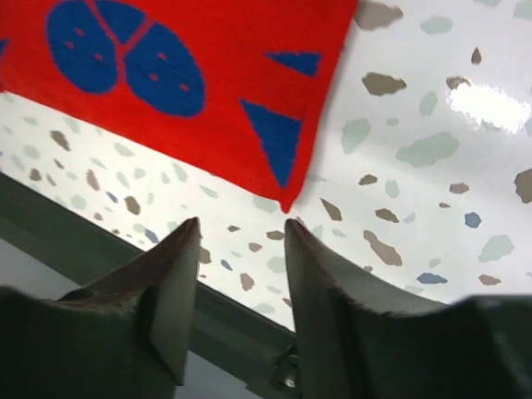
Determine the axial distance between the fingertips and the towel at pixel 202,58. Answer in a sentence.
The remaining forward travel before the fingers are even with the towel at pixel 202,58 is 9.2 centimetres.

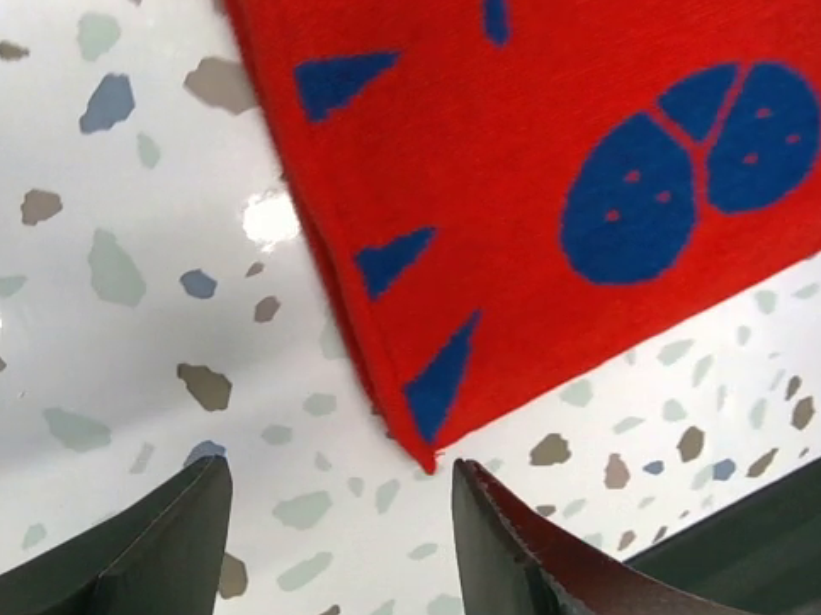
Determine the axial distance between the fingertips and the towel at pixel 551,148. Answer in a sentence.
The remaining forward travel before the fingers are even with the towel at pixel 551,148 is 9.7 centimetres.

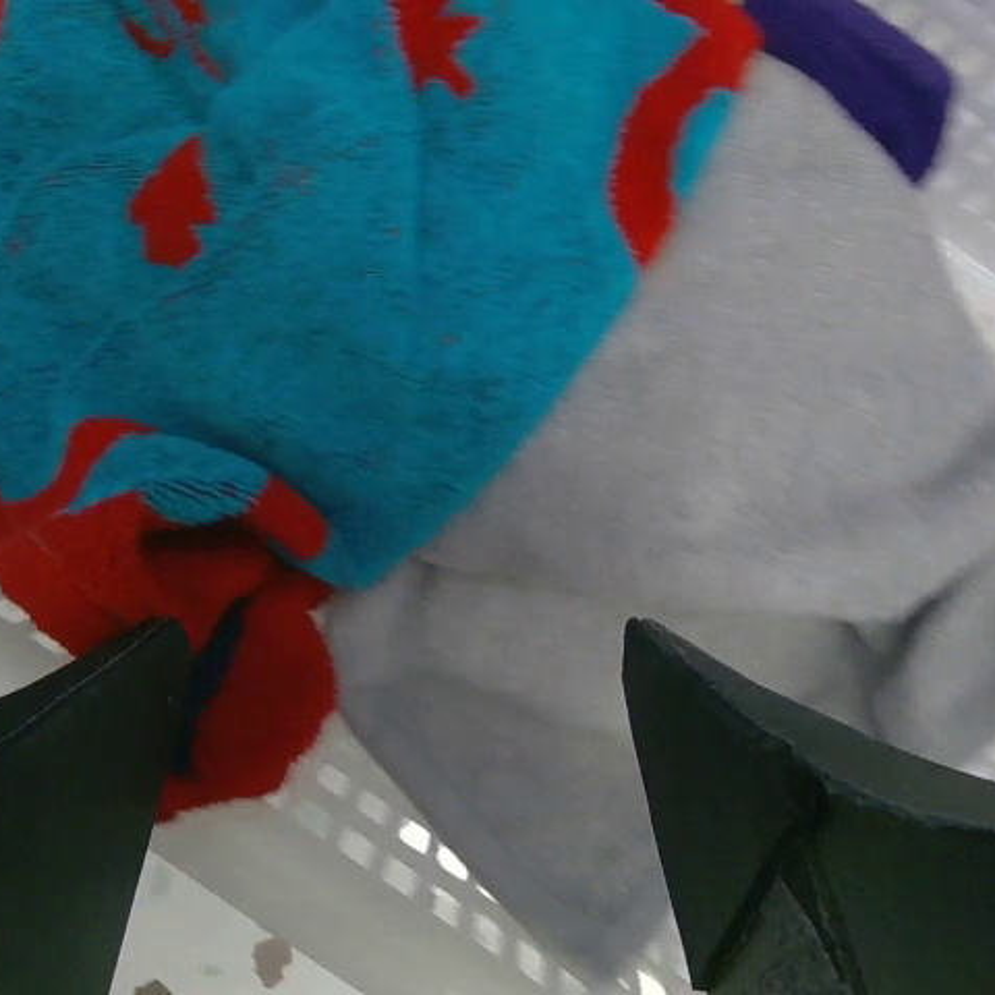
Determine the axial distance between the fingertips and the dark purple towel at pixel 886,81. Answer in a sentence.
The remaining forward travel before the fingers are even with the dark purple towel at pixel 886,81 is 12.4 centimetres.

